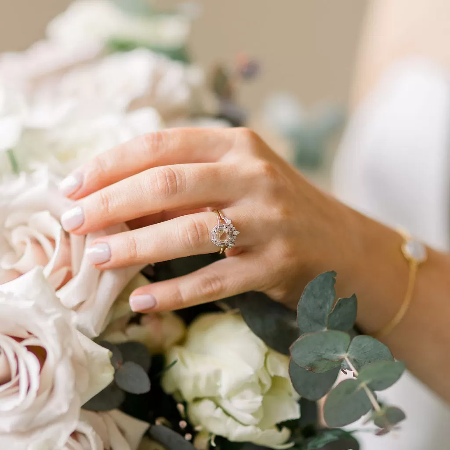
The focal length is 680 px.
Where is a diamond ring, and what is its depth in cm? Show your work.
Pixel: (223, 232)
Opposite edges: (220, 210), (226, 249)
Size in the image = sqrt((226 - 220)^2 + (249 - 210)^2) = 39 px
Real size ≈ 1.7 cm
Depth = focal length * real size / size in the image = 680 * 1.7 / 39 = 29.6 cm
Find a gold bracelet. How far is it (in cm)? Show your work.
Pixel: (414, 263)
Opposite edges: (388, 334), (416, 240)
Size in the image = sqrt((416 - 388)^2 + (334 - 240)^2) = 98 px
Real size ≈ 5.7 cm
Depth = focal length * real size / size in the image = 680 * 5.7 / 98 = 39.6 cm
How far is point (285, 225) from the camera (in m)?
0.316
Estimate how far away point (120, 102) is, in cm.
39.4
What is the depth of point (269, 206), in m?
0.314
